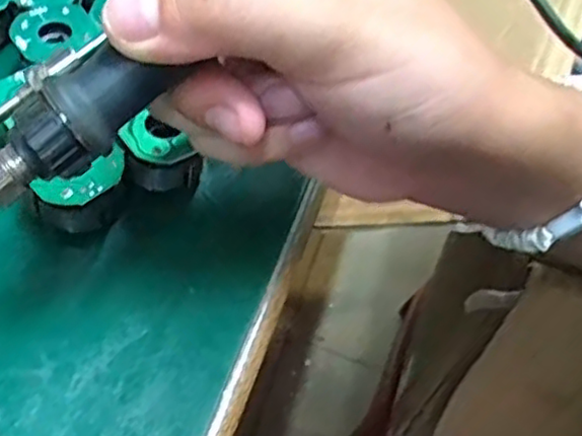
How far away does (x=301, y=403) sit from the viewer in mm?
1033

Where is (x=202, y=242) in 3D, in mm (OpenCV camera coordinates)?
(-30, 8, 225)

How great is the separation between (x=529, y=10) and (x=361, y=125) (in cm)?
21.5

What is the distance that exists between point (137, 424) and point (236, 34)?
0.105 m

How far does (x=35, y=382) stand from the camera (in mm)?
184

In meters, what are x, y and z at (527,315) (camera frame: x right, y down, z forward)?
(0.096, 0.041, 0.314)

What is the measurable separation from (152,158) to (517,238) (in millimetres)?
120

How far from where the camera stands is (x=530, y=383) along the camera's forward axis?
34.1 cm

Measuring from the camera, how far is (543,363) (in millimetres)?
329

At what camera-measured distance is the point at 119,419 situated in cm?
18.2

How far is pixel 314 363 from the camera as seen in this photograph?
3.527ft

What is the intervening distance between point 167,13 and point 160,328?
0.097 meters

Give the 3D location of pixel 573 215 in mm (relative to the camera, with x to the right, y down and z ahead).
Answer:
(81, -1, 223)

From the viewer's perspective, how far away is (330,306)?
1.125 metres

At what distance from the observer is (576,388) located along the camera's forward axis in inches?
13.11

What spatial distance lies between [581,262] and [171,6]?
191 millimetres

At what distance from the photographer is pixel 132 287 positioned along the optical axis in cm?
20.8
